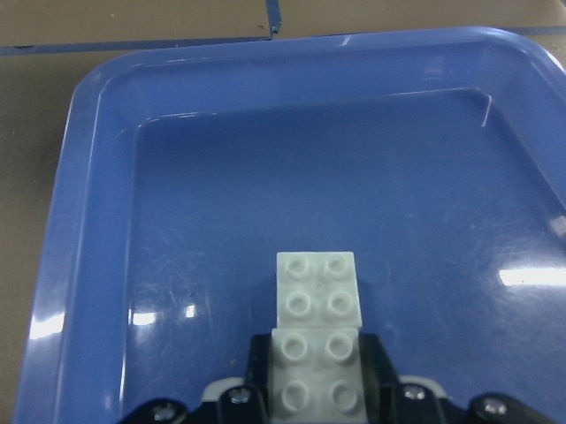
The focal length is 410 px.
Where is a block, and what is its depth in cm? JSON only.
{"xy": [317, 283], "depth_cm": 16.2}
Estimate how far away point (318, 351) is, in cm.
14.4
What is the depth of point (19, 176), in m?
0.217
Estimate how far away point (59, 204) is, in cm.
17.0
